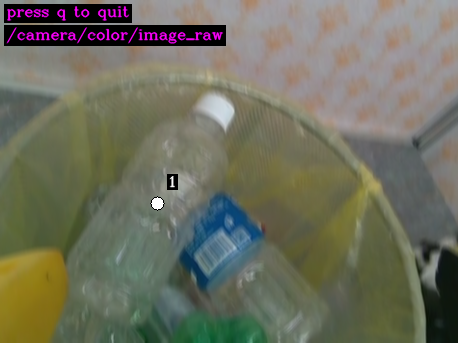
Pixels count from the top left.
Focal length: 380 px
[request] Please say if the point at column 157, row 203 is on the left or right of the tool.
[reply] Left.
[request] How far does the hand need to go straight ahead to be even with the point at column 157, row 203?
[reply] 12.0 cm.
